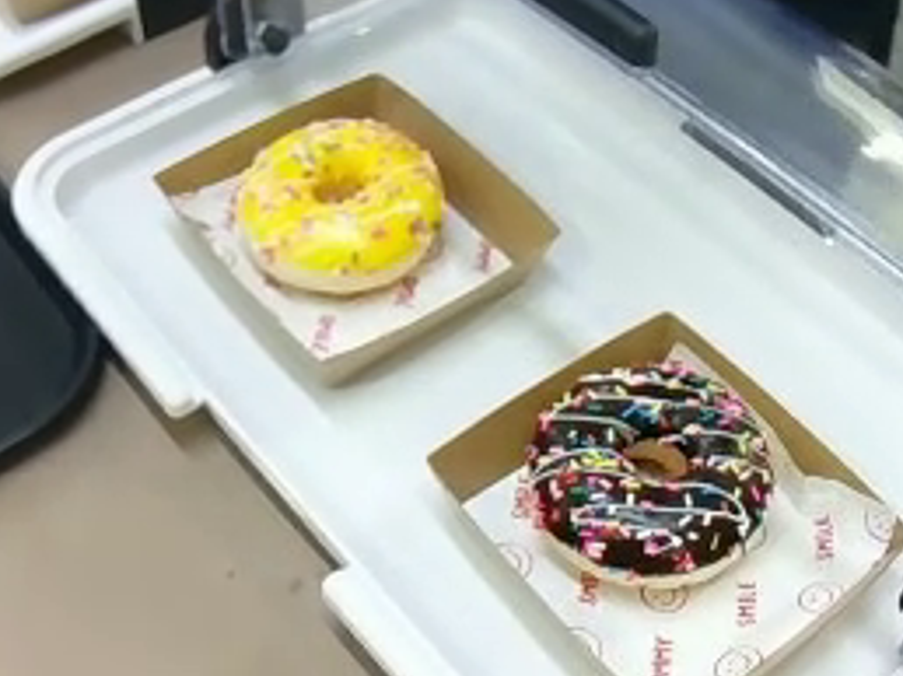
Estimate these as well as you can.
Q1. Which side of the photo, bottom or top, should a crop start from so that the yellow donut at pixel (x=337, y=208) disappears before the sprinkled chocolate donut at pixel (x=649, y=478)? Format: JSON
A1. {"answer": "top"}

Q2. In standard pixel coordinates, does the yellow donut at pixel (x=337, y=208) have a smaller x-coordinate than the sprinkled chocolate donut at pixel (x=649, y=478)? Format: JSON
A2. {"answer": "yes"}

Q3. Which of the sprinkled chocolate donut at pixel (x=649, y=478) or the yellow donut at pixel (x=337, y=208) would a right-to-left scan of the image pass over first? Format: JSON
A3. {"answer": "the sprinkled chocolate donut"}

